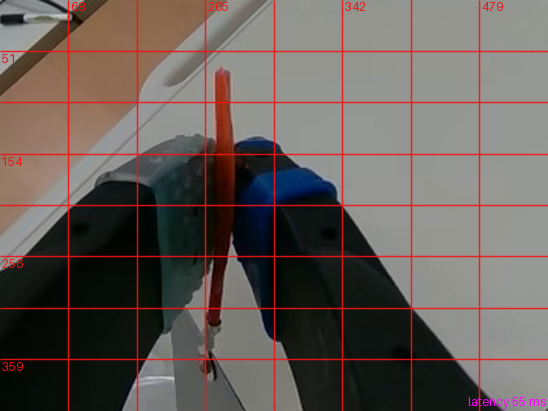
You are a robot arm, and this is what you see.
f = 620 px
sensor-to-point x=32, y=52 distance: 83 centimeters
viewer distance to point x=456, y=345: 24 centimeters
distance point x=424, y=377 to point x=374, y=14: 31 centimeters
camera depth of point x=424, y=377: 6 centimeters
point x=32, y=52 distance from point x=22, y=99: 8 centimeters
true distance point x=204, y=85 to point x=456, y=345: 20 centimeters
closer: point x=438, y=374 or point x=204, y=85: point x=438, y=374
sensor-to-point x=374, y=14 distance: 34 centimeters
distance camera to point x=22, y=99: 80 centimeters
